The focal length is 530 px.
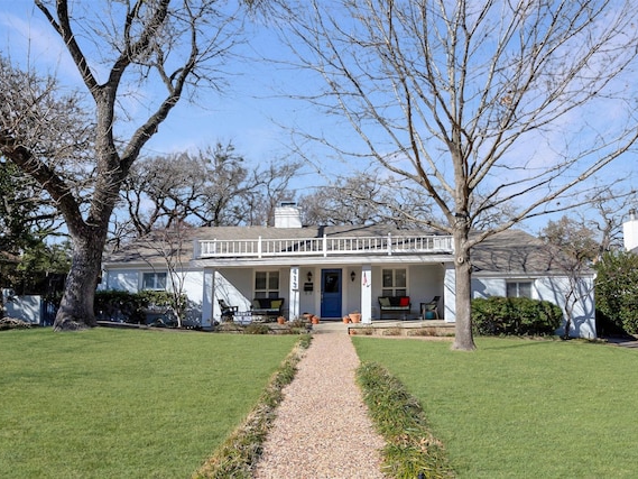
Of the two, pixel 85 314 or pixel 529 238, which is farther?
pixel 529 238

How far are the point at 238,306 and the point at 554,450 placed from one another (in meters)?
17.8

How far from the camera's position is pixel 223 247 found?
21.6 metres

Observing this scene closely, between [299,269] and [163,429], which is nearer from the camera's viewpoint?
[163,429]

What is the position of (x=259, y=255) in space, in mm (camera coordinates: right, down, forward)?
(-2285, 605, 20518)

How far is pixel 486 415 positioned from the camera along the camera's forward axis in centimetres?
627

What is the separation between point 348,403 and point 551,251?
1601 centimetres

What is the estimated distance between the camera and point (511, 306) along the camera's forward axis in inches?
686

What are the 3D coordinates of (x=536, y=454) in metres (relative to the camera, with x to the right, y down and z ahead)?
(2.01, 1.99, 4.89)

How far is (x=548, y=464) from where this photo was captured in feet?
15.2

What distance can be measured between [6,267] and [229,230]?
31.7ft

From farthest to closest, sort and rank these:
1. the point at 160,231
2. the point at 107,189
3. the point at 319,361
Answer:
1. the point at 160,231
2. the point at 107,189
3. the point at 319,361

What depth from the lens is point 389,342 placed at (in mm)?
14350

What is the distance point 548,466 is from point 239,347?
914 cm

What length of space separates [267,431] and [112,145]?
11809 mm

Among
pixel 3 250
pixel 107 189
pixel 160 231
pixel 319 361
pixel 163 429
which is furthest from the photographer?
pixel 160 231

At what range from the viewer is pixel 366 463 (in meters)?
4.79

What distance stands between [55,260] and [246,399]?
16.1 metres

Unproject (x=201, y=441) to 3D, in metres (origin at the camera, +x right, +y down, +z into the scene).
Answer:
(-1.15, 1.96, 5.20)

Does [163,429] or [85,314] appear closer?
[163,429]

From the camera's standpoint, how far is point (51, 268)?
19.9 metres

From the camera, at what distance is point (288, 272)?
22191 mm

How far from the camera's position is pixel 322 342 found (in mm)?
14578
